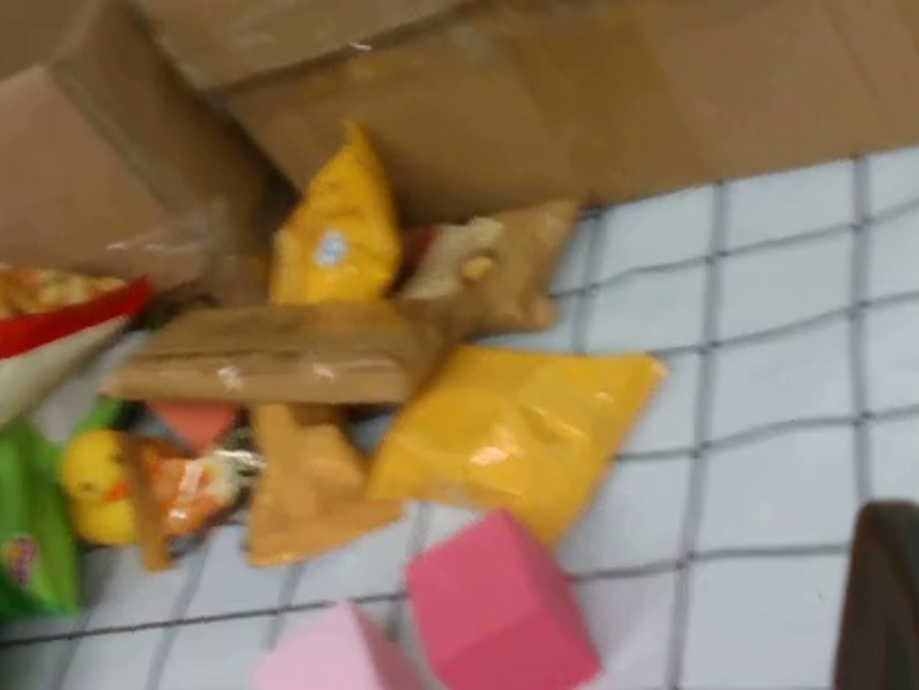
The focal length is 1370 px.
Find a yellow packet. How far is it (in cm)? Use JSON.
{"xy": [336, 250], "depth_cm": 49.0}
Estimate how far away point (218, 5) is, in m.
0.48
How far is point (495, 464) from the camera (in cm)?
41.6
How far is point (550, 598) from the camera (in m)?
0.37
